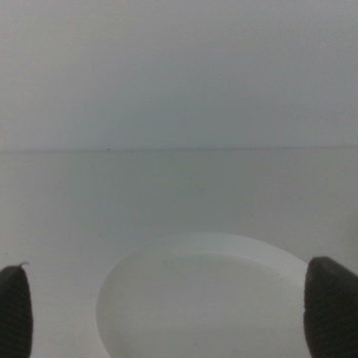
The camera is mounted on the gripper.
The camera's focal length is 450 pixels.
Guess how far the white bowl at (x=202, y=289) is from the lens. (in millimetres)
Approx. 388 millimetres
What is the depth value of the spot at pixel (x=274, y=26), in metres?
Approx. 0.584 metres
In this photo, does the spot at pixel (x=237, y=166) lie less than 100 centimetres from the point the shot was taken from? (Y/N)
Y
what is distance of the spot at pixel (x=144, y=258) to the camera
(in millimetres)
Approx. 408 millimetres
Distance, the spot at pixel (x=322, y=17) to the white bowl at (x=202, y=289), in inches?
Approx. 15.5 inches
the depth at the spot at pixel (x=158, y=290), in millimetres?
Approx. 385 millimetres
